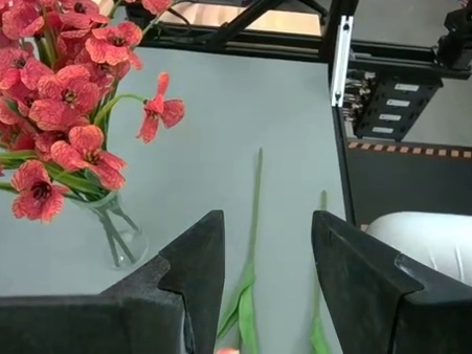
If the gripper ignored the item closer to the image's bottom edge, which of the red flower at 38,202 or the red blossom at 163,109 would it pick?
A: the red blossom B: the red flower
A
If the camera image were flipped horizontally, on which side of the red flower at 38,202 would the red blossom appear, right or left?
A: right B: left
B
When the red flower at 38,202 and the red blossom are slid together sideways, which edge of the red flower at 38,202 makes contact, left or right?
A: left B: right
B
